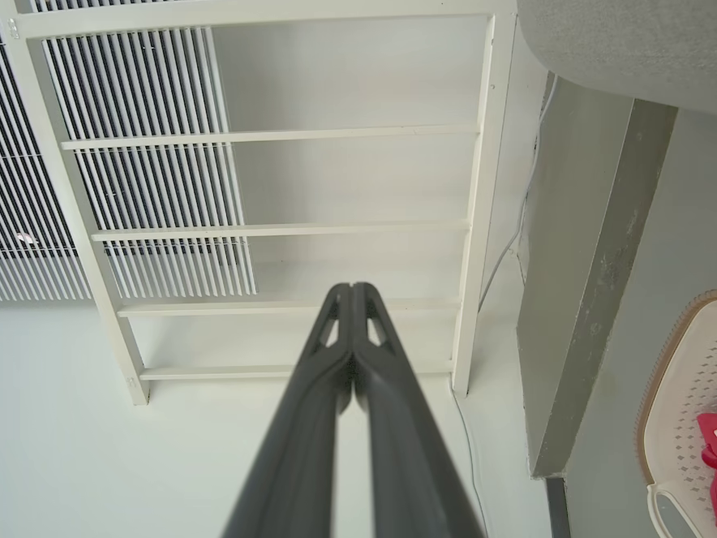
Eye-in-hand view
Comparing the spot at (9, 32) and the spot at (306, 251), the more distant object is the spot at (306, 251).
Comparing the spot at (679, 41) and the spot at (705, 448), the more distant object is the spot at (705, 448).
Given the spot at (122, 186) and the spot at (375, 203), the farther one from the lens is the spot at (375, 203).
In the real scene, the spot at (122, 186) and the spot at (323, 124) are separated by 0.492 meters, point to point.
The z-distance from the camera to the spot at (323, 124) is 0.991 meters.
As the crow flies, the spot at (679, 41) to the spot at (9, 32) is 0.990 meters.
